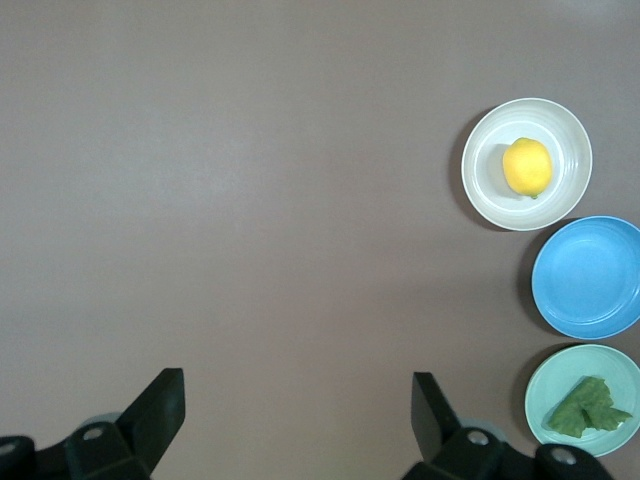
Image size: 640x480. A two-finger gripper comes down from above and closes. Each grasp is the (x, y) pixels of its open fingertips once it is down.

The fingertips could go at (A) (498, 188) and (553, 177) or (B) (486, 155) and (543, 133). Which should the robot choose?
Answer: A

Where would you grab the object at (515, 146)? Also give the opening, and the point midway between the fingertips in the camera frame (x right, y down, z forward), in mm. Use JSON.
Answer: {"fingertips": [[516, 136], [517, 198]], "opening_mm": 90, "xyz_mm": [287, -114, 571]}

